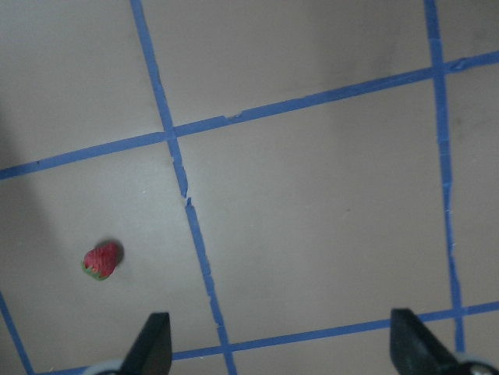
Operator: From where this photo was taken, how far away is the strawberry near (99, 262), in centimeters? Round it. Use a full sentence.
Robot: In camera coordinates, the strawberry near (99, 262) has a depth of 35 centimeters.
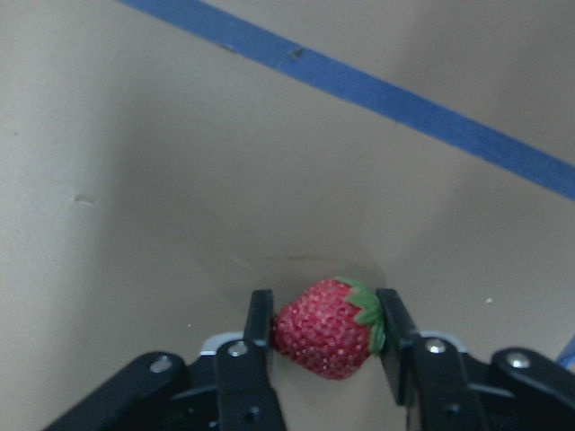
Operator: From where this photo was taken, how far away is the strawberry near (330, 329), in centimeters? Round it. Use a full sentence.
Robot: In camera coordinates, the strawberry near (330, 329) has a depth of 13 centimeters.
